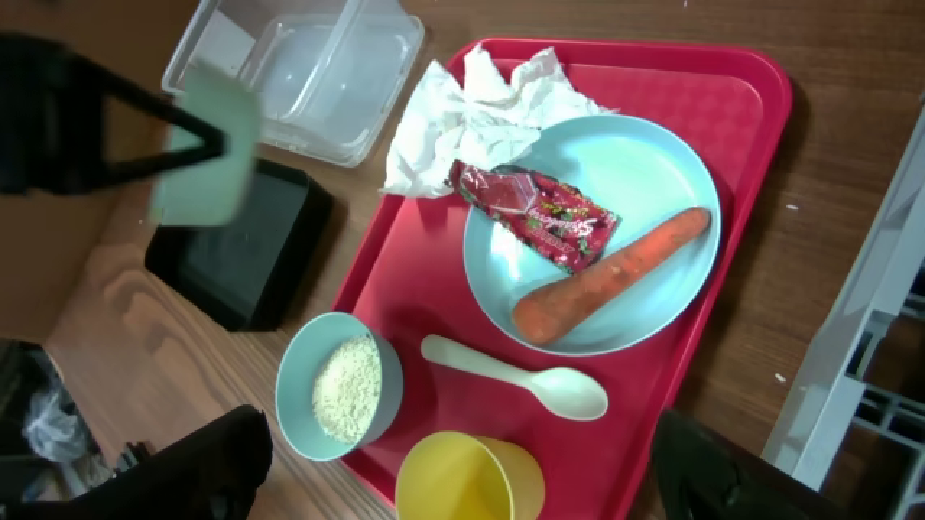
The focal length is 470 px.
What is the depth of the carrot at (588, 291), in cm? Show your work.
Real span ≈ 13.8 cm
Edge pixels: (517, 330), (706, 229)
Span in pixels = √((706 - 517)² + (330 - 229)²) = 214 px
Depth = focal length × real span / span in pixels = 470 × 13.8 / 214 = 30.3 cm
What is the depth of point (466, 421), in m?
0.36
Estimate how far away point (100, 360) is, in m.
0.67
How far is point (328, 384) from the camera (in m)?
0.42
